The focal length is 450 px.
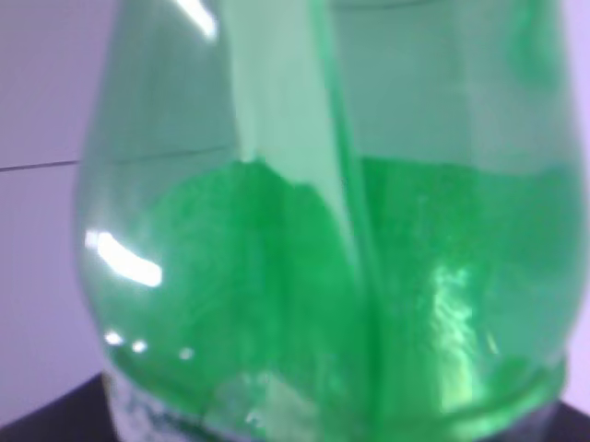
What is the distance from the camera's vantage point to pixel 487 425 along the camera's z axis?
67 mm

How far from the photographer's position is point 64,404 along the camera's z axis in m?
0.070

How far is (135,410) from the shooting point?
6.9cm

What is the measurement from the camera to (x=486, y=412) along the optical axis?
7.0cm
